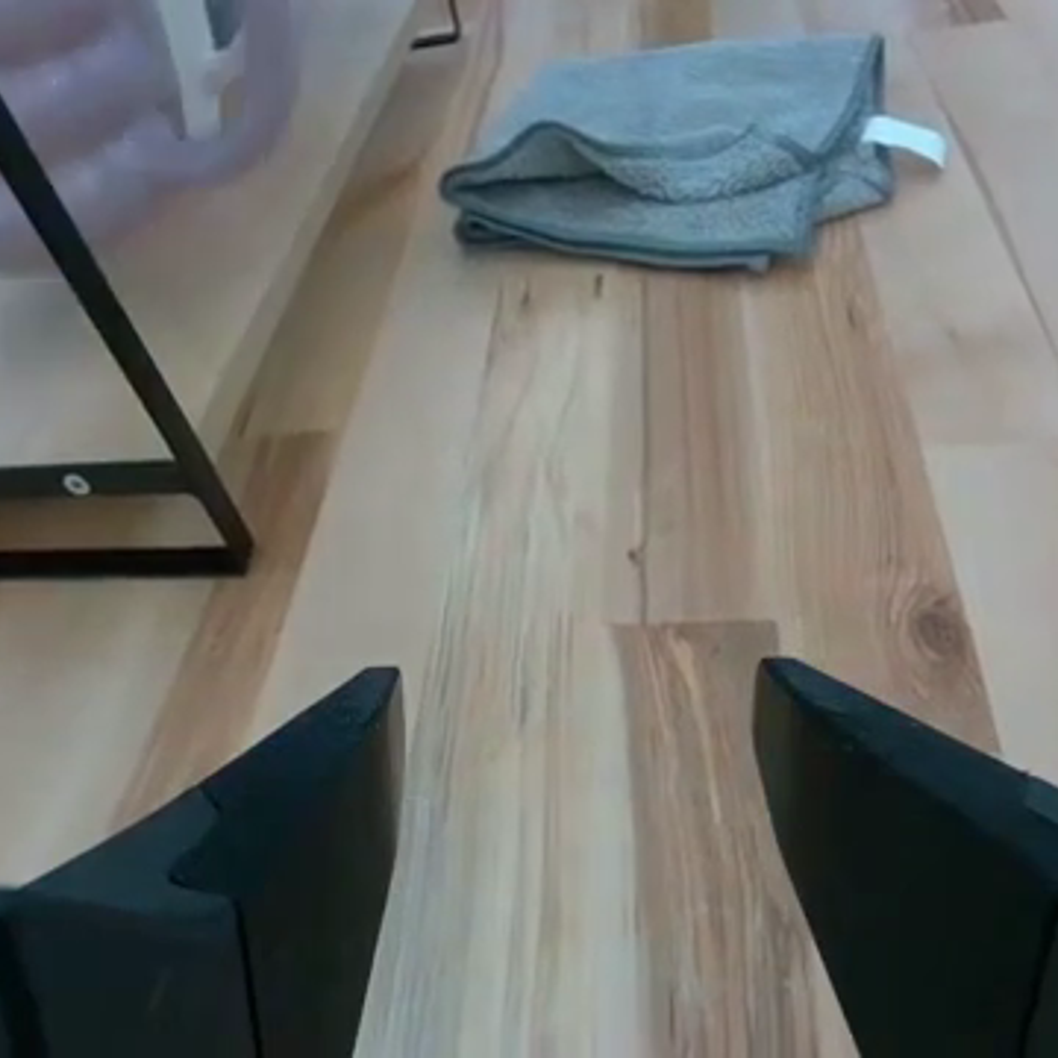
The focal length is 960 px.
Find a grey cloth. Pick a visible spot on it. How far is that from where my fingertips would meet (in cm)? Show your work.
Where the fingertips would meet: pixel (574, 705), depth ≈ 11.0 cm
Grey cloth: pixel (674, 157), depth ≈ 36.3 cm
Forward = object depth - fingertip depth = 36.3 - 11.0 = 25.3 cm
Right of the fingertips ≈ 6.2 cm
Down from the fingertips ≈ -16.5 cm
Straight-line distance = √(forward² + right² + down²) = √(25.3² + 6.2² + (-16.5)²) = 30.8 cm
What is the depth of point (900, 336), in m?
0.300
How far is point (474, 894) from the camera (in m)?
0.204
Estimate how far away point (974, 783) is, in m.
0.073
